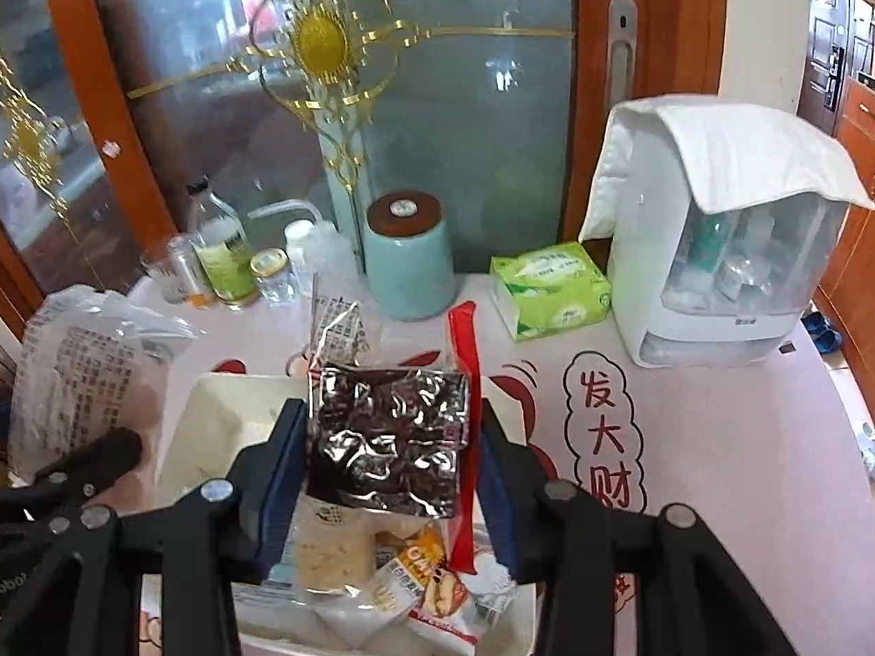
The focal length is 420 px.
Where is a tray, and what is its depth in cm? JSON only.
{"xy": [197, 417], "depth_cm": 38.2}
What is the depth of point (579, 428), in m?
0.393
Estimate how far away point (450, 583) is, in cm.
25.3
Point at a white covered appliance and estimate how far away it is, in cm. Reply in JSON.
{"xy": [723, 237], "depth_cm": 30.8}
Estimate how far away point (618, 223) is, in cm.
43.8
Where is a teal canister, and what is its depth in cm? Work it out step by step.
Pixel: (409, 258)
Edge pixels: (396, 192), (419, 321)
Apparent size = sqrt((419 - 396)^2 + (321 - 192)^2) = 131 px
True size: about 16.2 cm
Distance = focal length * true size / apparent size = 420 * 16.2 / 131 = 51.9 cm
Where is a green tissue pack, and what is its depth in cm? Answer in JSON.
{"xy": [550, 289], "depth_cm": 45.7}
